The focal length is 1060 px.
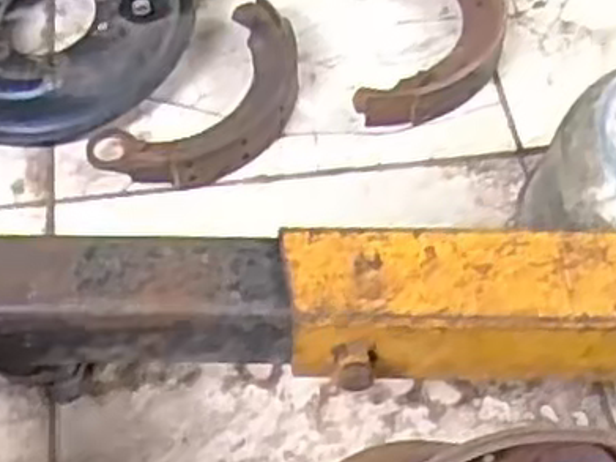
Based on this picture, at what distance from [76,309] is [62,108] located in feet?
1.06

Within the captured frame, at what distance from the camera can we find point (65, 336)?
2.155 feet

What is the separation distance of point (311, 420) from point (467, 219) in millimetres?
217

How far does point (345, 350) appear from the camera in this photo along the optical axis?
64.9cm

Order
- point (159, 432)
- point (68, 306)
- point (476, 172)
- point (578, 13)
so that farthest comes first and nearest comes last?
point (578, 13), point (476, 172), point (159, 432), point (68, 306)

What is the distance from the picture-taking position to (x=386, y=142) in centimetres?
92.7

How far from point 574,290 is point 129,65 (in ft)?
1.49

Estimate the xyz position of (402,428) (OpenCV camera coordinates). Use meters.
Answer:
(0.068, 0.142, 0.773)

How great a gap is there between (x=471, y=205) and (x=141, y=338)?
1.094ft

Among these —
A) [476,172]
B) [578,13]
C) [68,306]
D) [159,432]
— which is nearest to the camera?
[68,306]

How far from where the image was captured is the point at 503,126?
0.94 meters

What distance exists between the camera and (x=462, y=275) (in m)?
0.65

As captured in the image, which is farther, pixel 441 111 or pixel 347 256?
pixel 441 111

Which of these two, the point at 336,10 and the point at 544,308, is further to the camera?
the point at 336,10

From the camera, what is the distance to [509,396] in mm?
791

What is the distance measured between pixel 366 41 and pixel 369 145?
0.12 m

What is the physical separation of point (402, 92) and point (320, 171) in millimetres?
98

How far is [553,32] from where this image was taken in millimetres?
1000

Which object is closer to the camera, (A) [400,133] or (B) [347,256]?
(B) [347,256]

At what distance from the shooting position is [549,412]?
0.79 metres

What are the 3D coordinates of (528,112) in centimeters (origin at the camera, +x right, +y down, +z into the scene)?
(19.2, -10.4, 94.8)

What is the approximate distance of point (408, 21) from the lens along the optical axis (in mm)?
1004

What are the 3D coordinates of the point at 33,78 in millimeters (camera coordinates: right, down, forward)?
(-242, -135, 921)
